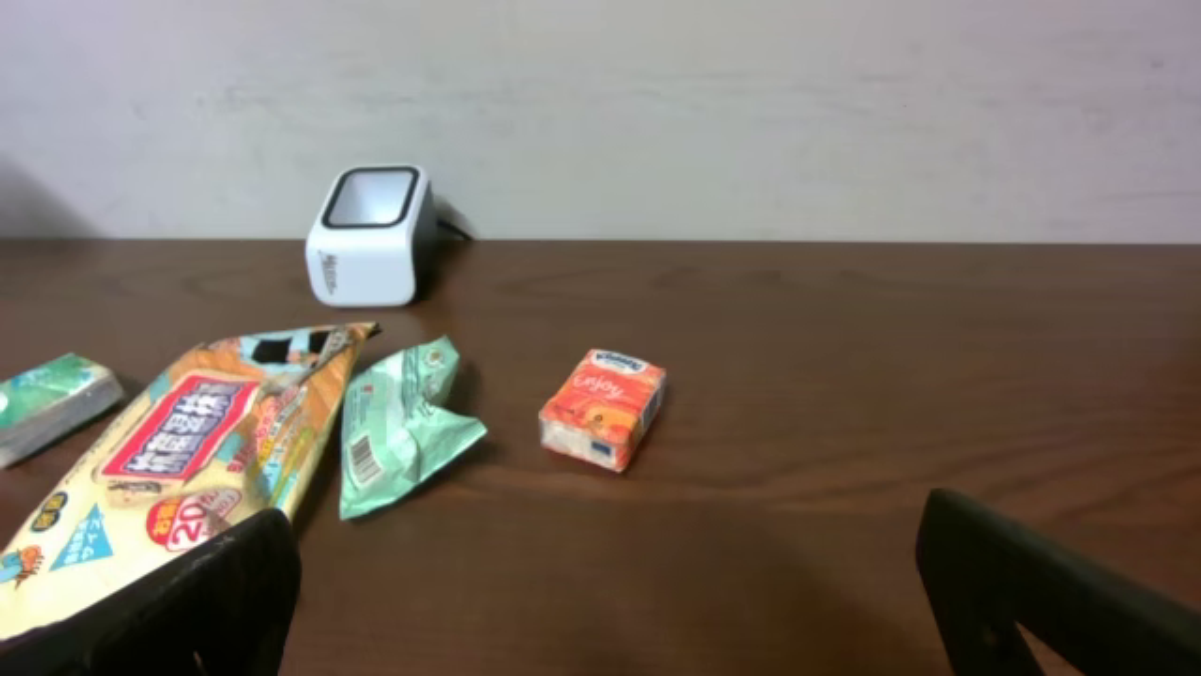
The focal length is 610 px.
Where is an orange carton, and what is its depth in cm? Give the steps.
Position in the image: (597, 414)
Opposite edges: (559, 392), (649, 423)
Span in the image = √((649 - 559)² + (423 - 392)²) = 95 px
Actual span ≈ 5.3 cm
Depth = focal length · actual span / span in the image = 610 · 5.3 / 95 = 34.0 cm
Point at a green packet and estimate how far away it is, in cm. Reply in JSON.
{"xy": [406, 434], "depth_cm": 31.1}
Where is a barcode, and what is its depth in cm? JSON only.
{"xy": [364, 468], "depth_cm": 30.9}
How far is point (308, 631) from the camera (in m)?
0.26
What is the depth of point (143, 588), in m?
0.07
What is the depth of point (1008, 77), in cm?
50.4
